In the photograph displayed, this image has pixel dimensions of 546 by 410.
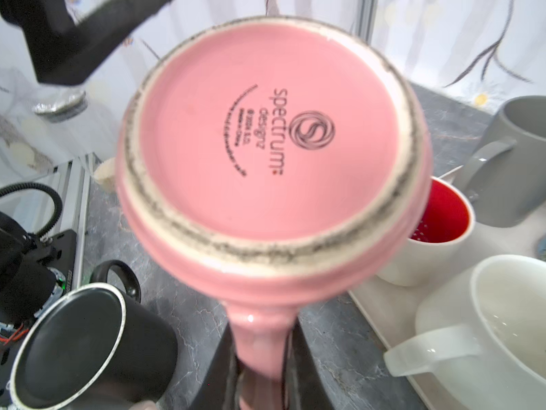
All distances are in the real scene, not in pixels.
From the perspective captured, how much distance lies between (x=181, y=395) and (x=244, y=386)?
0.216 meters

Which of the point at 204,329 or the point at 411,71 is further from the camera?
the point at 411,71

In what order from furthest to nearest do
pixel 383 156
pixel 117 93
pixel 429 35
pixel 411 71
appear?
pixel 411 71 → pixel 429 35 → pixel 117 93 → pixel 383 156

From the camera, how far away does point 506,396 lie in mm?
155

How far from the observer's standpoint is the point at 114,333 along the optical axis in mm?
168

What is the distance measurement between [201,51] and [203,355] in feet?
0.841

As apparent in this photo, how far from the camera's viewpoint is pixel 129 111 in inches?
2.58

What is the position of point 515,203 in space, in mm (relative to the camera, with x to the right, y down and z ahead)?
(256, -2, 257)

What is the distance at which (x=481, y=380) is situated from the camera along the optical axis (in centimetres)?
16.1

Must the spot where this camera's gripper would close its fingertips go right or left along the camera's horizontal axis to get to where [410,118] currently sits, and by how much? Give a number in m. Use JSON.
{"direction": "right", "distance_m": 0.043}

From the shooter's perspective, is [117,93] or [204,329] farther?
[117,93]

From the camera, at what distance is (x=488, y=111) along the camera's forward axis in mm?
466

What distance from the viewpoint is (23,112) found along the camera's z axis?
1.331ft

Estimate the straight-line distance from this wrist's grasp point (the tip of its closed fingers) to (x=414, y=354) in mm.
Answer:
133

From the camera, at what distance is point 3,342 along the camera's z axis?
9.80 inches

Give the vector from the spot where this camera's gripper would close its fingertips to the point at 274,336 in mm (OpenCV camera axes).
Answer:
(6, -15, -33)

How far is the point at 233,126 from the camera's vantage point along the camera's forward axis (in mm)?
65

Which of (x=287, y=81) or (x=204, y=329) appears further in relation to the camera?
(x=204, y=329)

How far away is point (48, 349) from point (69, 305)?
0.029 meters

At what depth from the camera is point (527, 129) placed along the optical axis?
25.7 cm

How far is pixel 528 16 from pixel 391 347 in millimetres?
518

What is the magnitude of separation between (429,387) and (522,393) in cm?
7.3

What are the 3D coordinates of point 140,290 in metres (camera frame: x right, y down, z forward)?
(-0.154, 0.093, 0.264)

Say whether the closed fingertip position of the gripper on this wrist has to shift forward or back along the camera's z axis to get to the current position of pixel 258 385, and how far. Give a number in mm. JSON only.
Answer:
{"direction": "back", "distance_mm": 33}

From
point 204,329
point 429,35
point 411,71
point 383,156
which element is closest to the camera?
point 383,156

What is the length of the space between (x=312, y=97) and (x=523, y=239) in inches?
13.59

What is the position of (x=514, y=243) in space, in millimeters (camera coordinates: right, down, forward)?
(269, 40, 273)
